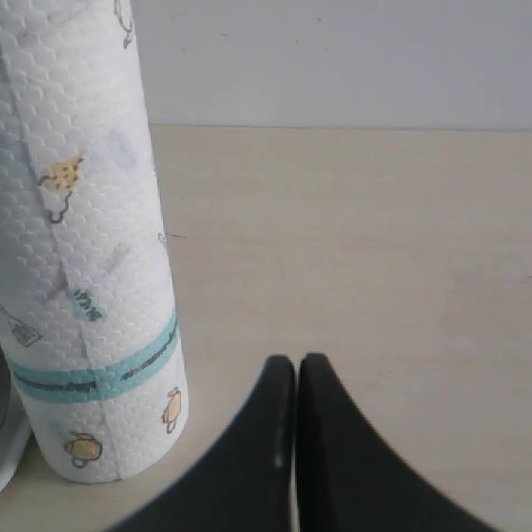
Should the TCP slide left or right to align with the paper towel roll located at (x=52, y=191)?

Left.

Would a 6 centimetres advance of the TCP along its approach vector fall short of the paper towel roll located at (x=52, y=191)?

Yes.

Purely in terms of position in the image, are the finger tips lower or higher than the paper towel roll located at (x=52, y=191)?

Lower.

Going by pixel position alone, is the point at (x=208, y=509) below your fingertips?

Yes.

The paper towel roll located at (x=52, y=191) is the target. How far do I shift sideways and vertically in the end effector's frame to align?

Left 8.8 centimetres / up 2.0 centimetres.

